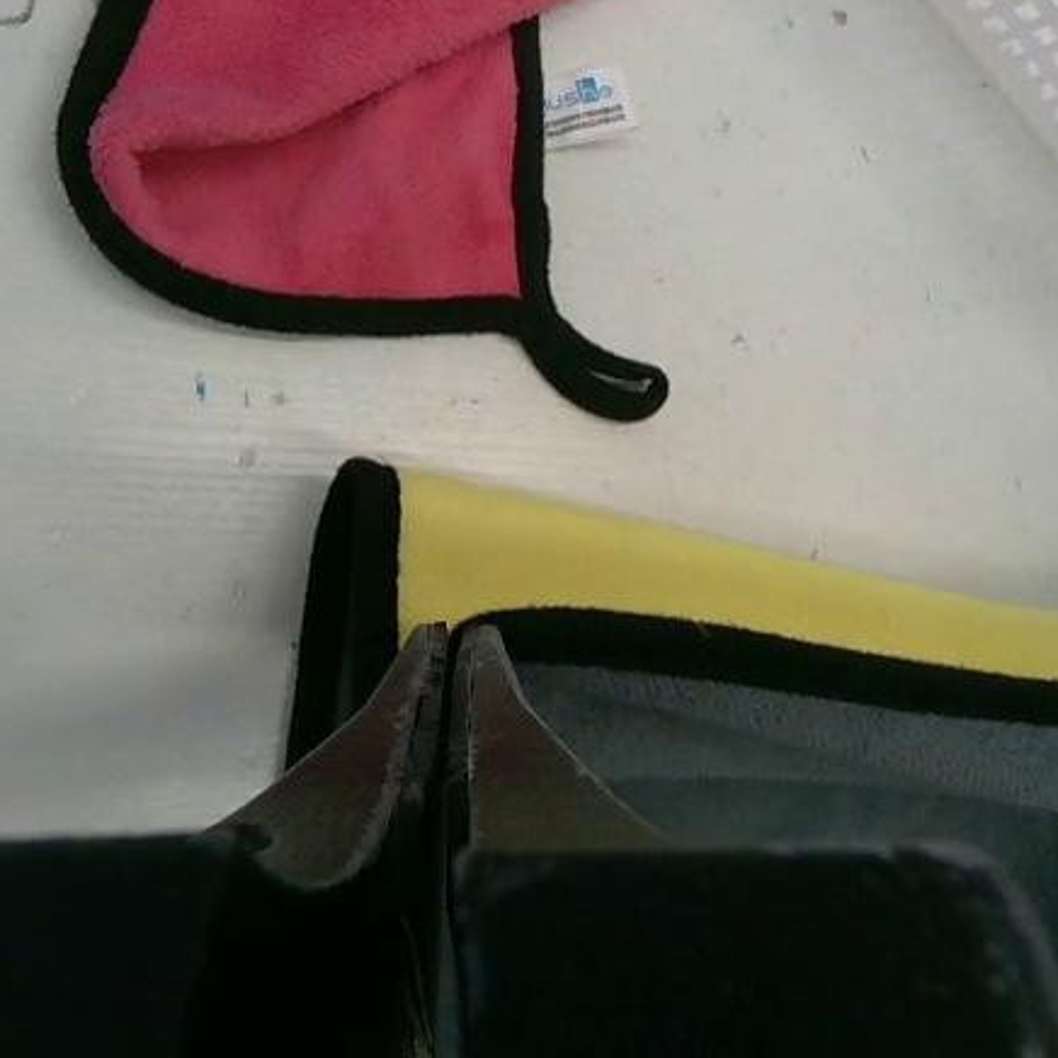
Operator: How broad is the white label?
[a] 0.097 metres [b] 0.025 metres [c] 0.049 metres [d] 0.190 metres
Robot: [b]
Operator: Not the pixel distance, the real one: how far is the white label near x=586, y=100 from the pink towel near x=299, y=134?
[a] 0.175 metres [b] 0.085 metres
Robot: [b]
